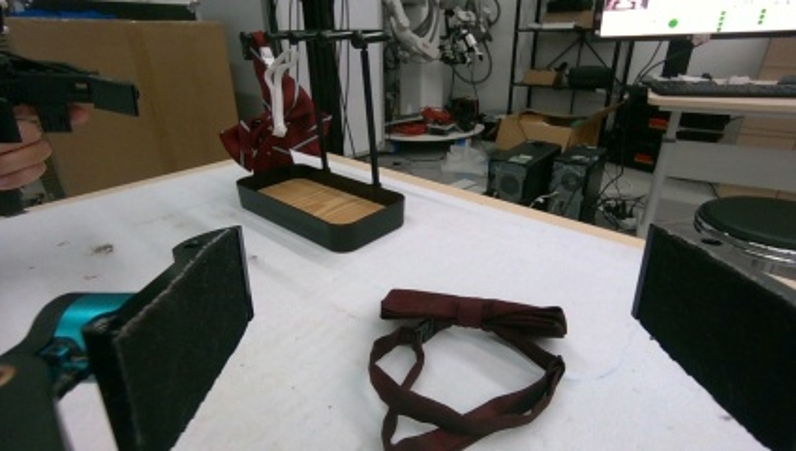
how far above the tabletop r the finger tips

13.5 cm

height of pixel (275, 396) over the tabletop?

0.0 cm

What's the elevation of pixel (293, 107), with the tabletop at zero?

10.6 cm

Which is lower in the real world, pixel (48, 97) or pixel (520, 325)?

pixel (520, 325)

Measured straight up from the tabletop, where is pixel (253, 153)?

6.2 cm

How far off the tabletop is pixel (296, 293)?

0.0 cm

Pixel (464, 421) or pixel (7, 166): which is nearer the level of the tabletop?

pixel (464, 421)

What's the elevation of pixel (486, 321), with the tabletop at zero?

1.9 cm

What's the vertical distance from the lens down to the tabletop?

18.9 cm

